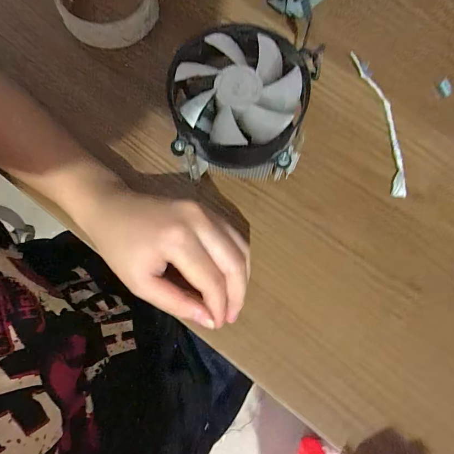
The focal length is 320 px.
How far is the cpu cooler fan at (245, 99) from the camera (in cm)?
24.1
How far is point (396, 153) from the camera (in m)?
0.271
